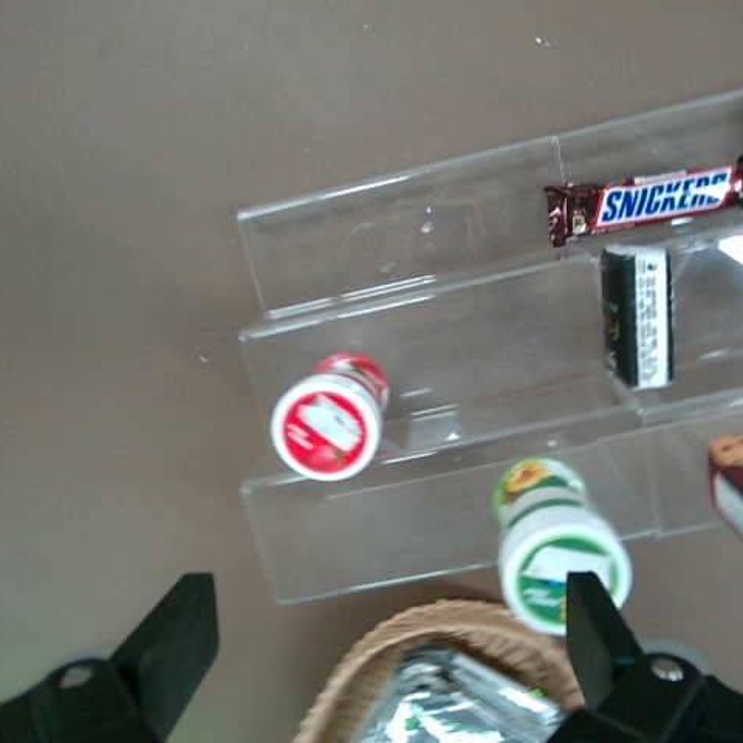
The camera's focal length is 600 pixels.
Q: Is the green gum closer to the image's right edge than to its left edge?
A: yes
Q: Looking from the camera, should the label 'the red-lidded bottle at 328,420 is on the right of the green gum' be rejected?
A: yes
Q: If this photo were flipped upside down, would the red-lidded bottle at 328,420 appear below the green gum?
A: yes
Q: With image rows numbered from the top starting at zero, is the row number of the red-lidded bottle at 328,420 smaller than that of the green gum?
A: yes
